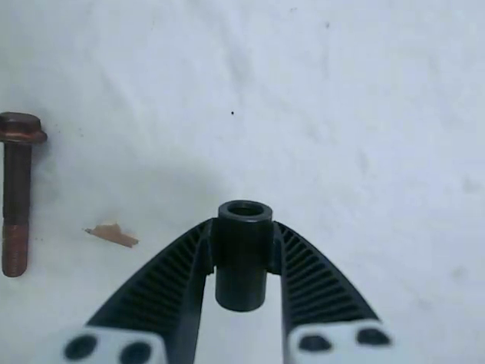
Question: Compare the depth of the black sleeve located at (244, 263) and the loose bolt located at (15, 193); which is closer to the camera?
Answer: black sleeve

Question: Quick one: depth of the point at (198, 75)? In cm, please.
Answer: 15.6

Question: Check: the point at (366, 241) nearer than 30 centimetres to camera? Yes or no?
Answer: Yes

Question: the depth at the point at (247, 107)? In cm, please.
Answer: 15.9

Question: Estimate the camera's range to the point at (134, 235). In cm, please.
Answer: 17.1

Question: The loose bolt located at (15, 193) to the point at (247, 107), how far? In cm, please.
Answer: 11.2

